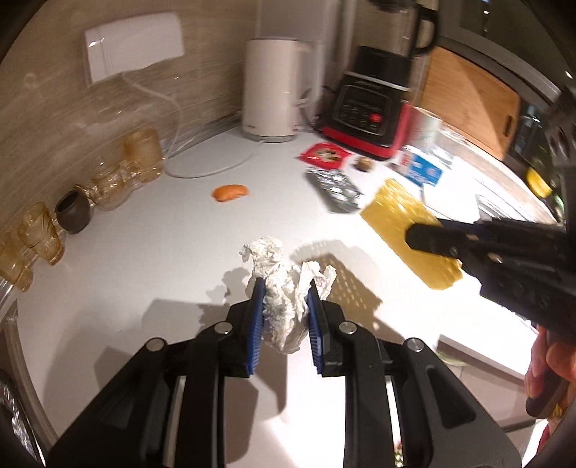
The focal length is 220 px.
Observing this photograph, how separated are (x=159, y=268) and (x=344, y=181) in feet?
1.051

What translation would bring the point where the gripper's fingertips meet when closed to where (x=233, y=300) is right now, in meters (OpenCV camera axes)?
(-0.053, 0.035, 0.093)

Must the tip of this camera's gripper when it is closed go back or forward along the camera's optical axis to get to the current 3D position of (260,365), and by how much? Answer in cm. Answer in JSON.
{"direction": "forward", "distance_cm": 4.9}

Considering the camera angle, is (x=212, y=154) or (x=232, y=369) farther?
(x=212, y=154)

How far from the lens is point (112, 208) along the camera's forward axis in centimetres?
30.6

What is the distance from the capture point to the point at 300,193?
35.7cm

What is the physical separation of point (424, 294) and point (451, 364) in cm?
10.3

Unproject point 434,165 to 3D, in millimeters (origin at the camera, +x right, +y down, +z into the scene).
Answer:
(312, -144, 367)

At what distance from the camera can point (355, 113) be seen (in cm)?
44.0

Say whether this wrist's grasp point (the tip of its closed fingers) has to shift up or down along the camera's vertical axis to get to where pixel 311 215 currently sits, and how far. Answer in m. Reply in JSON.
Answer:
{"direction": "up", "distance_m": 0.063}

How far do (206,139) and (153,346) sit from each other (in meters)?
0.533

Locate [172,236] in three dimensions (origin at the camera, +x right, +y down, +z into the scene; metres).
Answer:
(-0.152, 0.002, 0.277)

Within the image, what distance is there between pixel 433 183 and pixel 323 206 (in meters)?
0.269

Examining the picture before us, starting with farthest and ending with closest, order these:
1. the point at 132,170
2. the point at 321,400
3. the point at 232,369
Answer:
the point at 132,170 > the point at 321,400 > the point at 232,369

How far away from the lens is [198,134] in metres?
0.479

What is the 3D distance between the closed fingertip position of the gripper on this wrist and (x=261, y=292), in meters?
0.031

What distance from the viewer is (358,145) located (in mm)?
471

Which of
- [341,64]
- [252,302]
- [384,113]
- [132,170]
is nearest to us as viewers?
[252,302]

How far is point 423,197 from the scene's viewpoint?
1.232ft

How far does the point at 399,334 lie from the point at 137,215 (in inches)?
15.79

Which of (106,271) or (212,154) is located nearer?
(106,271)

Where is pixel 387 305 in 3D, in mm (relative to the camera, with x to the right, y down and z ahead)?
(120, 82, 228)

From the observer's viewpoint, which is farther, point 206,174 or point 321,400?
point 206,174

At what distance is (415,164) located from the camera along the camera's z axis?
40.1 centimetres

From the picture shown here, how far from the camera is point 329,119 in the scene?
492 mm

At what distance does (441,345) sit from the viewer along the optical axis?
192 mm

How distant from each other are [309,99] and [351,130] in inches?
5.09
